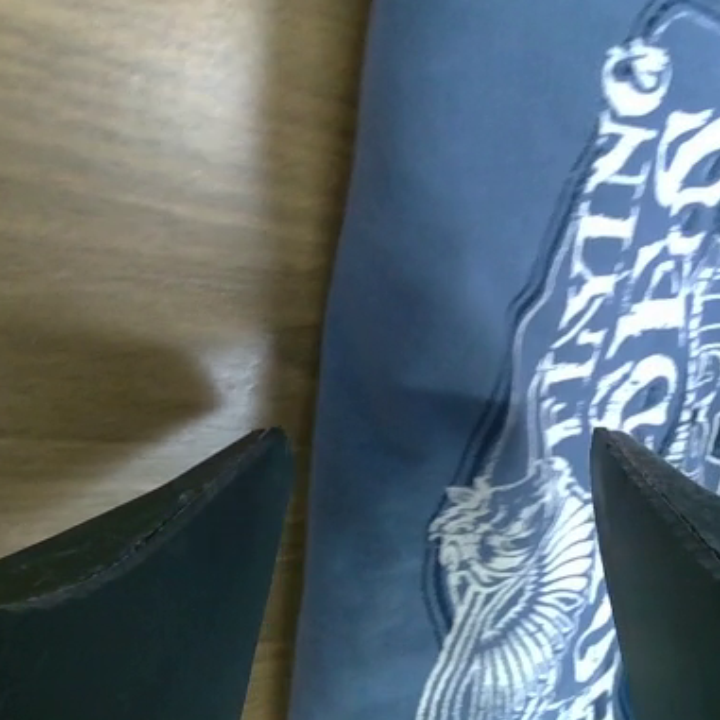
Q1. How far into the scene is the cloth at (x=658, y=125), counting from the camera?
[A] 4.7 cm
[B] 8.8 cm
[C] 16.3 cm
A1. C

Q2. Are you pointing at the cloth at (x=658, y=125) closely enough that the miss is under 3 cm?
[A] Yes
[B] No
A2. B

